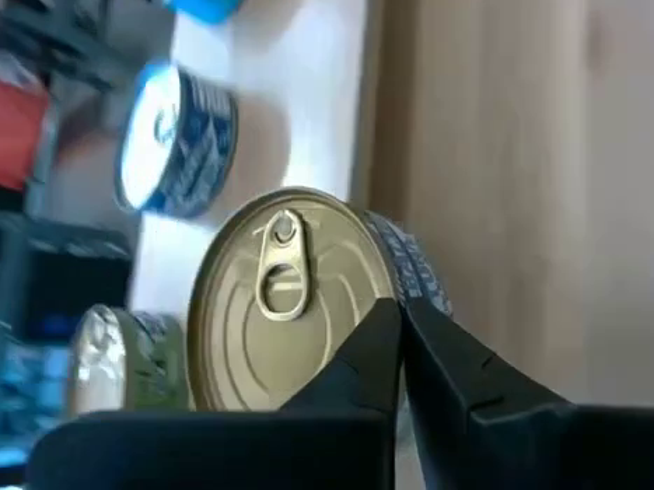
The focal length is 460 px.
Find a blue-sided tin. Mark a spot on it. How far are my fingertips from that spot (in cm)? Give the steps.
Where the fingertips would meet: at (403, 321), depth ≈ 11.0 cm
Blue-sided tin: at (177, 151), depth ≈ 22.3 cm
Forward = object depth - fingertip depth = 22.3 - 11.0 = 11.3 cm
Right of the fingertips ≈ -10.1 cm
Down from the fingertips ≈ -6.4 cm
Distance = √(forward² + right² + down²) = √(11.3² + (-10.1)² + (-6.4)²) = 16.5 cm
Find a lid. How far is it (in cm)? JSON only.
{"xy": [294, 277], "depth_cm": 13.2}
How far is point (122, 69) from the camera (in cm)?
326.0
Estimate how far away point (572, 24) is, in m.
0.17
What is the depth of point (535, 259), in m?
0.17
